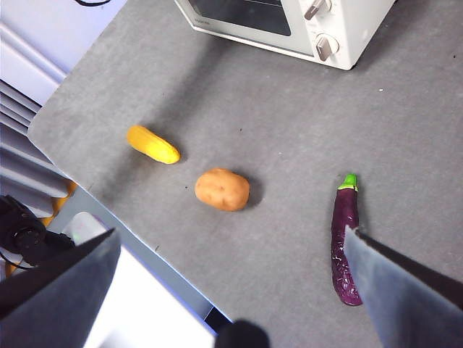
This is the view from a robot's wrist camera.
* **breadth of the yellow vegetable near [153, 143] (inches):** 1.6
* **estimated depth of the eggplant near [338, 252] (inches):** 15.7
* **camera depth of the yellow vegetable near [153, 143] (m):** 0.591
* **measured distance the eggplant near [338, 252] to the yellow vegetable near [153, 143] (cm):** 36.8
